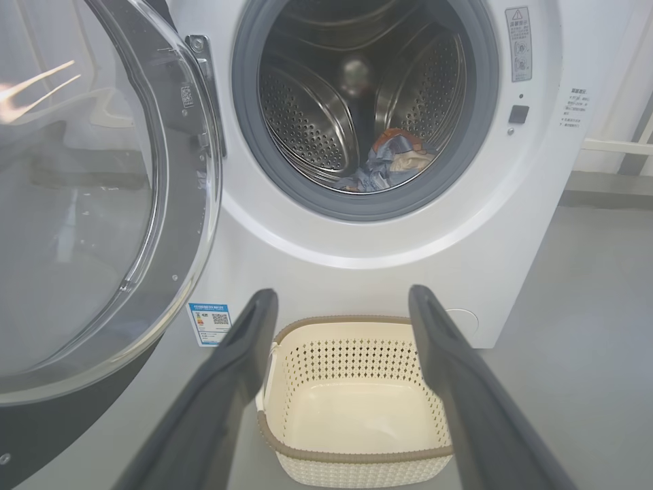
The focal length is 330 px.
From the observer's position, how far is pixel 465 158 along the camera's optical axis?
437mm

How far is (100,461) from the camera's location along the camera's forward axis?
1.613 feet

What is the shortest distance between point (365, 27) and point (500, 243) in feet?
1.534

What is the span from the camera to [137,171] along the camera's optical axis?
30.7cm

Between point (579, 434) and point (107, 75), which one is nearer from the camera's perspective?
point (107, 75)

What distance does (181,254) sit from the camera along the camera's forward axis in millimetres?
304

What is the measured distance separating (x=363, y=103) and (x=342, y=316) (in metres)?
0.472

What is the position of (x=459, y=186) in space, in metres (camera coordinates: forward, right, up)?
(0.461, 0.193, 0.084)

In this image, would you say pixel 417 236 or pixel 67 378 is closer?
pixel 67 378

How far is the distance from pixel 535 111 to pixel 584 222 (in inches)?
40.00

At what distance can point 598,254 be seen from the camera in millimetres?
963

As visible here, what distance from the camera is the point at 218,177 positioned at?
0.961ft

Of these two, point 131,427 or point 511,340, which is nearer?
point 131,427

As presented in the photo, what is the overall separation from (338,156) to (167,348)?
0.529 metres

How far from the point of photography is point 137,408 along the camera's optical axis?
56.1cm

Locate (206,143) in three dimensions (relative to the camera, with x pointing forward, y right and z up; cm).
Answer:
(28.5, -10.1, 8.5)

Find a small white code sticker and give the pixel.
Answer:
[187, 95]

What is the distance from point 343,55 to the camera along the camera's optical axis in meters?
0.655
